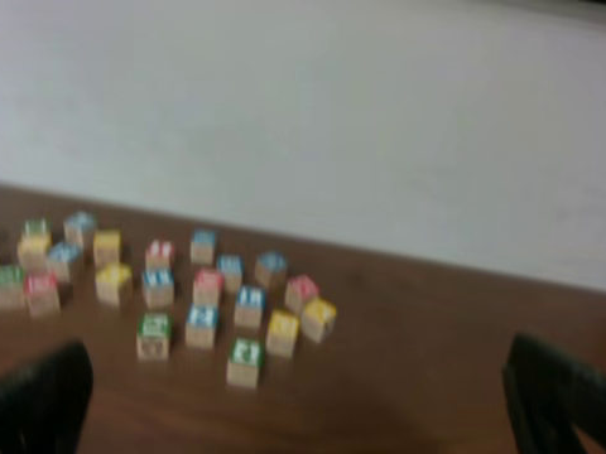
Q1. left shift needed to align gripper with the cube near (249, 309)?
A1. yes

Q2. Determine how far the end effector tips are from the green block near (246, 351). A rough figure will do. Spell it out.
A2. three hundred twenty-three millimetres

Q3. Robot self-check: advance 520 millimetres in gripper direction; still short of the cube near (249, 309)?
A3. no

